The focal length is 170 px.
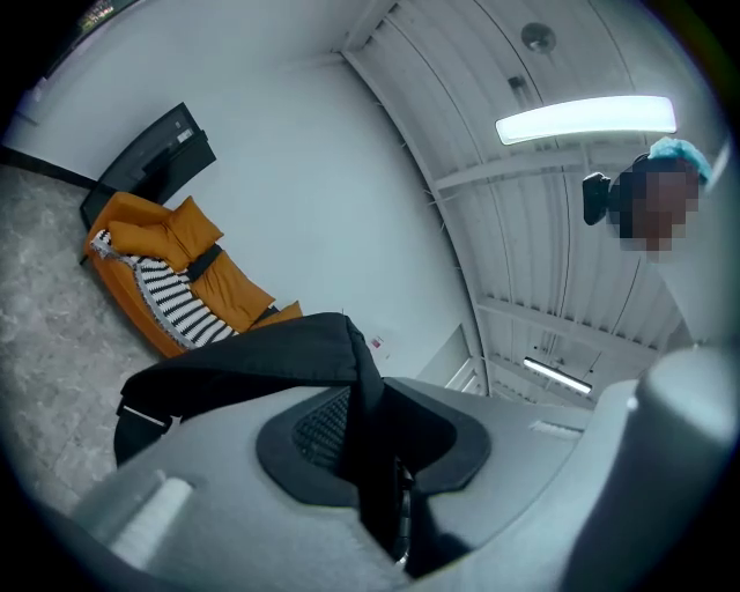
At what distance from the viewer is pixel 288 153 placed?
47.01 inches

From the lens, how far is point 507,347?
2.953 metres

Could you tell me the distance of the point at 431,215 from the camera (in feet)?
6.731

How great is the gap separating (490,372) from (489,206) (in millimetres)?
4260

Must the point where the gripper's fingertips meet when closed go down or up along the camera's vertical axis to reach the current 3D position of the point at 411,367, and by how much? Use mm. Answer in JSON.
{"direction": "down", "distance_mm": 1041}

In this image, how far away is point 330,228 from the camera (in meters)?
1.531

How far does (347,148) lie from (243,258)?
1.411m

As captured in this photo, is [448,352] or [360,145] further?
[448,352]

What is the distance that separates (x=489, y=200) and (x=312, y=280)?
2041 mm

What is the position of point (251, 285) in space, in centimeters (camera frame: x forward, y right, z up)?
(117.2, -89.0, 7.2)

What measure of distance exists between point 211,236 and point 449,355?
3811 millimetres

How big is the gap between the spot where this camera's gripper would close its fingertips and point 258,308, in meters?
1.401

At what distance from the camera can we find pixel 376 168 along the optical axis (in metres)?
1.589

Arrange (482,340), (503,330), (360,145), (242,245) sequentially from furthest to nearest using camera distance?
(482,340) > (503,330) > (360,145) > (242,245)

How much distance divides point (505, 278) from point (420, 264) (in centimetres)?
126.5

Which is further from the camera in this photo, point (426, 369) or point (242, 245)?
point (426, 369)

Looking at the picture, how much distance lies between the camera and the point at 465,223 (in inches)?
79.27

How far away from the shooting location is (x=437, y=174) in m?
1.703

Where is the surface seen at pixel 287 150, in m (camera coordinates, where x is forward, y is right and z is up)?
(1.183, -0.715, 1.254)

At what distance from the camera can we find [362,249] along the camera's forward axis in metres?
1.723

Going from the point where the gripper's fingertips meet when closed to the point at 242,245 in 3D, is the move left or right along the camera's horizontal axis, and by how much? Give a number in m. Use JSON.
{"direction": "left", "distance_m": 1.048}

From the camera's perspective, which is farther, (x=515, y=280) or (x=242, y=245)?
(x=515, y=280)

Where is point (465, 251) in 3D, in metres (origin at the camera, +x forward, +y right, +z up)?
(2.205, 1.327, 0.597)

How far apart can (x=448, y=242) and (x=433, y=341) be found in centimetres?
151.3

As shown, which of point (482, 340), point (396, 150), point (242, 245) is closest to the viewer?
point (242, 245)

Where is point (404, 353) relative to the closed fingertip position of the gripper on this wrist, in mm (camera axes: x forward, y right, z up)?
(2219, 473, -764)

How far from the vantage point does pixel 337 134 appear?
4.353 ft
